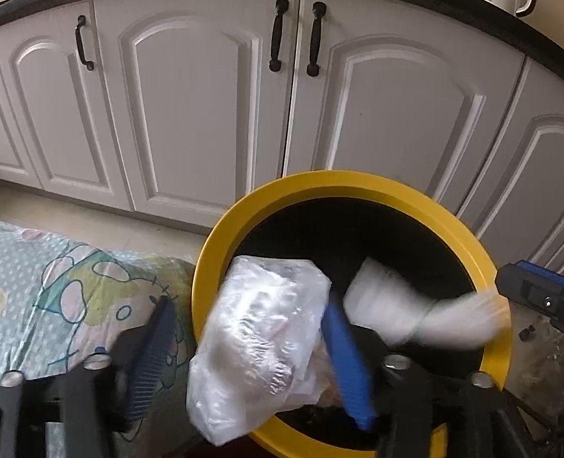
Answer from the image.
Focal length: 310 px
Who's closer to the camera, the point at (157, 25) or the yellow bin seen at (344, 183)?

The yellow bin seen at (344, 183).

In this image, is the point at (143, 277) over 300 mm away from the camera?

Nope.

does the point at (451, 44) sit closer to the lens than the point at (417, 266) does

Nope.

What is the depth value of the point at (160, 224) (millimeters)?

Approximately 888 mm.

Where along the depth axis is the point at (230, 157), counting from the camera (millimeters)?

Approximately 621 mm.

How far away from the viewer does the point at (444, 41) sit (millimeters)?

Approximately 371 mm.

Taking depth into account, what's the distance between the yellow bin seen at (344, 183) and the point at (143, 277) (millimeters)?

Approximately 212 mm.

Let me check the distance from the point at (417, 266) to the point at (157, 25). In millimeters, please.

Approximately 553 mm.

